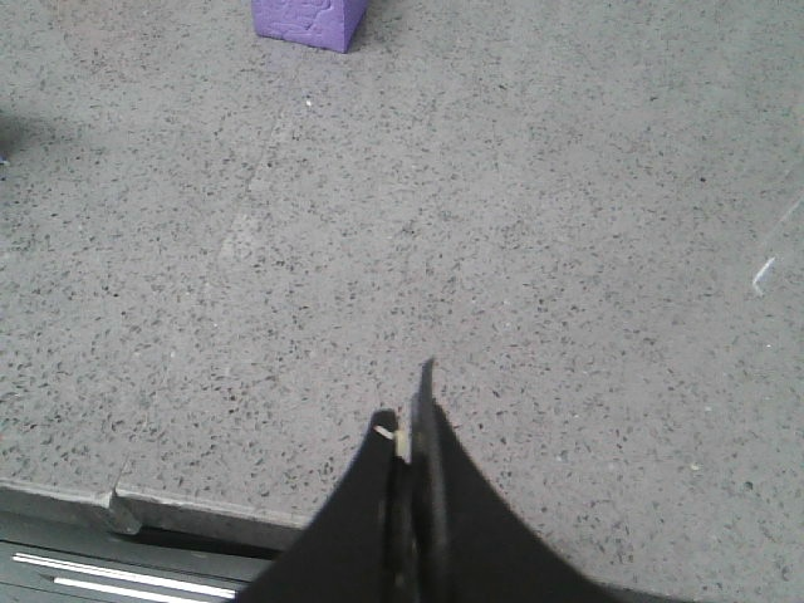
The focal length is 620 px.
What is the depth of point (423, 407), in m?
0.113
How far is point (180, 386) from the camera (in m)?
0.248
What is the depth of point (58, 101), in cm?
34.3
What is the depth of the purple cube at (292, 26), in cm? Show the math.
True size ≈ 6.3 cm
Opposite edges: (255, 26), (356, 26)
Size in pixels = 356 − 255 = 101 px
Distance from the camera = focal length × true size ÷ size in pixels = 620 × 6.3 ÷ 101 = 38.7 cm
